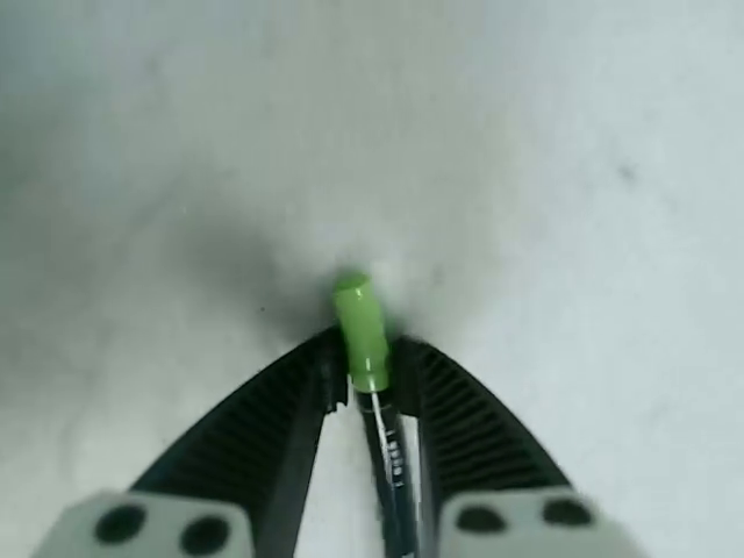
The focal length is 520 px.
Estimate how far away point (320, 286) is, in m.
0.136
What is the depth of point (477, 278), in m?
0.137
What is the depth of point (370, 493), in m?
0.161
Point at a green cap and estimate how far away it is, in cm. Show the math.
Location: (363, 324)
Edges: (350, 275), (377, 390)
Size in the image = sqrt((377 - 350)^2 + (390 - 275)^2) = 118 px
Actual size ≈ 3.0 cm
Distance = focal length * actual size / size in the image = 520 * 3.0 / 118 = 13.2 cm
